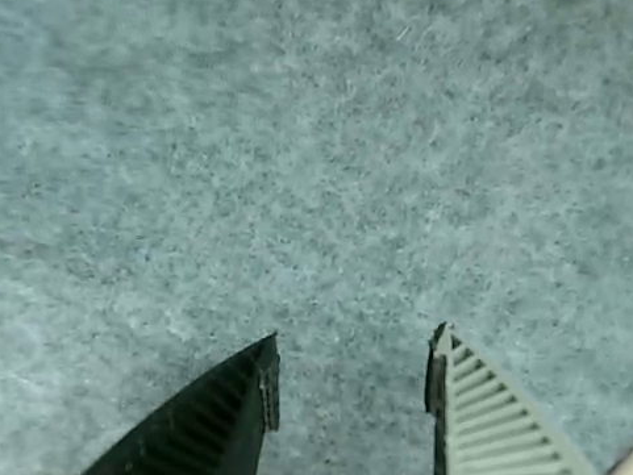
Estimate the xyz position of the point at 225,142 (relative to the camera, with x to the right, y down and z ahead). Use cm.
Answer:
(-2.0, -2.0, 12.9)

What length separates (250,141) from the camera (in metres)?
0.129

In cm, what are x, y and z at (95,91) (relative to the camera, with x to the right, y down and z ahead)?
(-4.7, -3.1, 12.7)

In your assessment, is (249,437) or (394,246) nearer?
(249,437)

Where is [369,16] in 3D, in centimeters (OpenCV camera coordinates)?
(1.1, -4.6, 12.6)

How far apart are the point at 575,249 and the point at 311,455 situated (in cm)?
7.9

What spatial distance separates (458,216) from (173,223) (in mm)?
64

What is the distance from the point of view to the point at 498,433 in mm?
94

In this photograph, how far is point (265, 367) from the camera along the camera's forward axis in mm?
116

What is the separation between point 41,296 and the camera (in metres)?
0.134

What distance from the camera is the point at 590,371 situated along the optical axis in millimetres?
141

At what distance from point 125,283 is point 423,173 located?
2.80 inches

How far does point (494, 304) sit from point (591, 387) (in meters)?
0.032

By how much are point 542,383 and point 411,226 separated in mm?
50

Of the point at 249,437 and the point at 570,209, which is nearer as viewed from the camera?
the point at 249,437

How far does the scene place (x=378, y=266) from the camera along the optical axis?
13.5cm

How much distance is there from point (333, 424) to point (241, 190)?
0.060m

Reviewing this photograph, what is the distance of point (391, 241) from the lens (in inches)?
5.28

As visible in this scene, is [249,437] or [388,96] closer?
[249,437]

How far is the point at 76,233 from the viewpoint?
0.432ft

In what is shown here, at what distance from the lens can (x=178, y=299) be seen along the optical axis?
135mm
